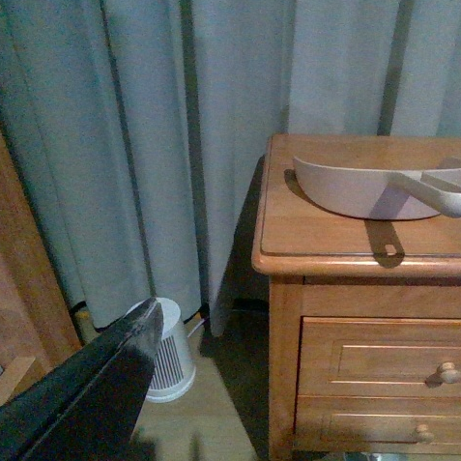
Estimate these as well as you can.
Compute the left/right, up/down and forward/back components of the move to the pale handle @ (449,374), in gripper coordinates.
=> 200 millimeters right, 317 millimeters down, 245 millimeters forward
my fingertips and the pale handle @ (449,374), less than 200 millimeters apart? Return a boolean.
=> False
